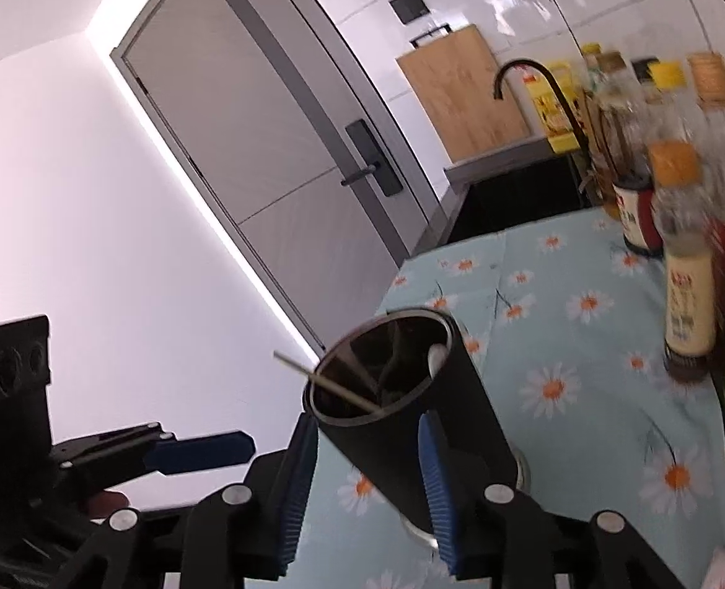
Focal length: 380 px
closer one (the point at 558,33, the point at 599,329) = the point at 599,329
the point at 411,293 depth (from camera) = 0.643 meters
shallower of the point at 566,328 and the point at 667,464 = the point at 667,464
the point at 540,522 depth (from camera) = 0.062 meters
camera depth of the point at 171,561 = 0.058 meters
